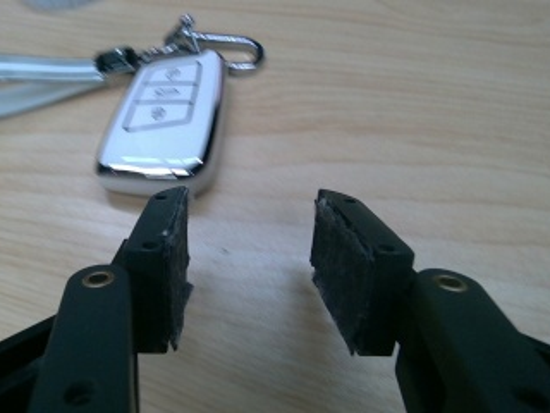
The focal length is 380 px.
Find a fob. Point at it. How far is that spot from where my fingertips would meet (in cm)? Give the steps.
Where the fingertips would meet: pixel (250, 228), depth ≈ 11.2 cm
Fob: pixel (158, 147), depth ≈ 12.6 cm
Ahead = object depth - fingertip depth = 12.6 - 11.2 = 1.4 cm
Right of the fingertips ≈ -3.0 cm
Down from the fingertips ≈ -2.6 cm
Distance = sqrt(ahead^2 + right^2 + down^2) = sqrt(1.4^2 + (-3.0)^2 + (-2.6)^2) = 4.2 cm
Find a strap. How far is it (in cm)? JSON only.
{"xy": [0, 90], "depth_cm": 16.3}
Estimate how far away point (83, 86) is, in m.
0.159
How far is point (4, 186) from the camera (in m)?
0.139
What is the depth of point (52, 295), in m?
0.118
